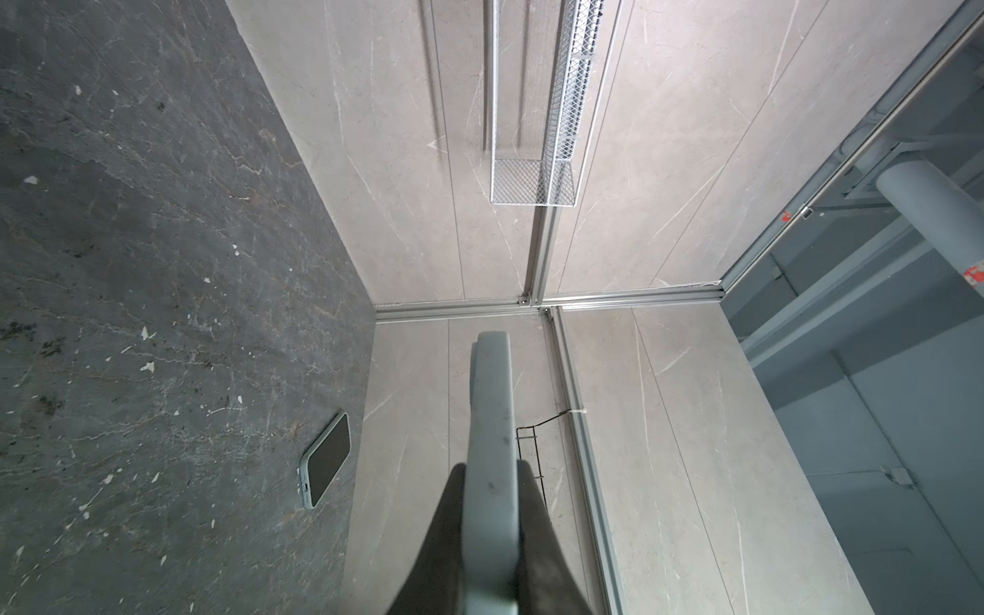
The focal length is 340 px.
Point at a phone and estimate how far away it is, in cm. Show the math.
Pixel: (323, 459)
Edge pixels: (301, 492), (348, 421)
Apparent span = √((348 − 301)² + (492 − 421)²) = 85 px
Physical span ≈ 14.1 cm
Depth = focal length × physical span / apparent span = 340 × 14.1 / 85 = 56.4 cm
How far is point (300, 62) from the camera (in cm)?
45.2
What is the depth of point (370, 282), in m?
0.830
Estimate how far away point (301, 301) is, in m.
0.506
